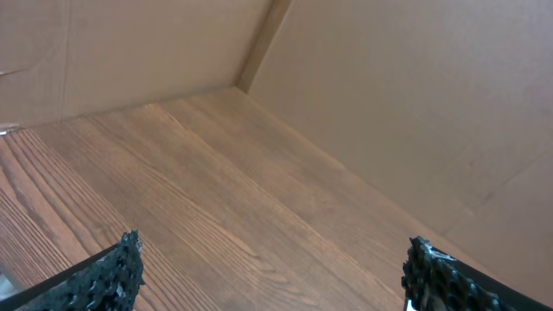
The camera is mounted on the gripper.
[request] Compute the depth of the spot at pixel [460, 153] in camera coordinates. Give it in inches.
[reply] 31.3 inches
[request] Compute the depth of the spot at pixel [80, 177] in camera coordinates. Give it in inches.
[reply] 18.6 inches
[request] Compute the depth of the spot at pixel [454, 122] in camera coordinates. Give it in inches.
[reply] 30.7 inches
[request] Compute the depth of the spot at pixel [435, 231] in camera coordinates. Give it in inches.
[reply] 34.9 inches
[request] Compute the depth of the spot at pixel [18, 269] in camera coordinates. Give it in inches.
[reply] 13.4 inches
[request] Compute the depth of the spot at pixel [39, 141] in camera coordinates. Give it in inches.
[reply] 19.2 inches
